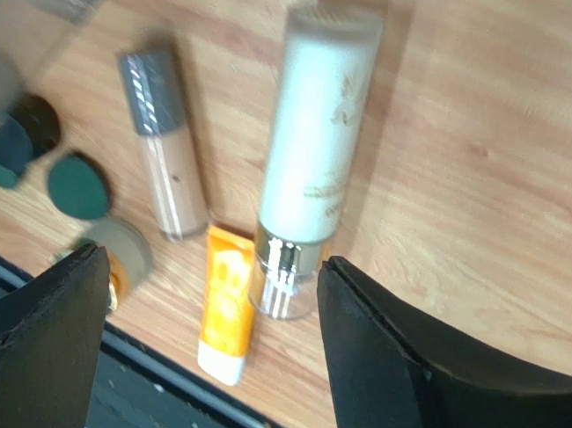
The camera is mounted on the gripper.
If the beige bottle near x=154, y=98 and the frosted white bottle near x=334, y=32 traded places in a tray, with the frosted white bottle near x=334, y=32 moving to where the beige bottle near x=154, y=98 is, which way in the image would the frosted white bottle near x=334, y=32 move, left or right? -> Left
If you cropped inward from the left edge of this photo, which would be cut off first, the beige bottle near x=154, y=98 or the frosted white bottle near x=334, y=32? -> The beige bottle
